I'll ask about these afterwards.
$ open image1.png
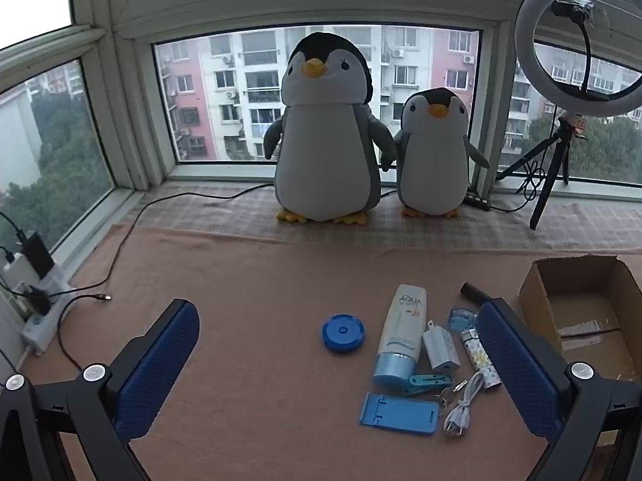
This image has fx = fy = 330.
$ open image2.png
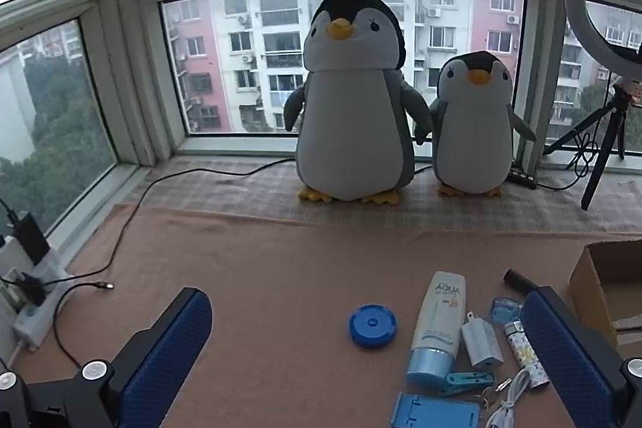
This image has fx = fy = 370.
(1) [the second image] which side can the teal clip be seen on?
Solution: right
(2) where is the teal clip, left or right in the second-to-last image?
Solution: right
